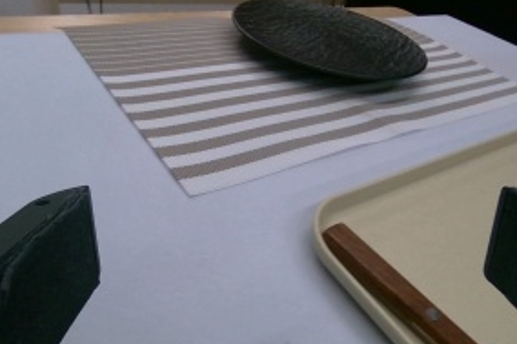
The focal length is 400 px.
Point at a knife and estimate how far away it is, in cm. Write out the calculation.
Location: (386, 286)
Edges: (419, 335), (441, 311)
Size in pixels = sqrt((441 - 419)**2 + (335 - 311)**2) = 33 px
Actual size ~ 1.5 cm
Distance = focal length * actual size / size in pixels = 400 * 1.5 / 33 = 18.2 cm
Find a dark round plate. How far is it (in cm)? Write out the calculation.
Location: (334, 40)
Edges: (236, 7), (421, 69)
Size in pixels = sqrt((421 - 236)**2 + (69 - 7)**2) = 195 px
Actual size ~ 20.3 cm
Distance = focal length * actual size / size in pixels = 400 * 20.3 / 195 = 41.6 cm
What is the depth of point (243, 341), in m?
0.167
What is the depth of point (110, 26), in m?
0.394
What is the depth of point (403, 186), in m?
0.261
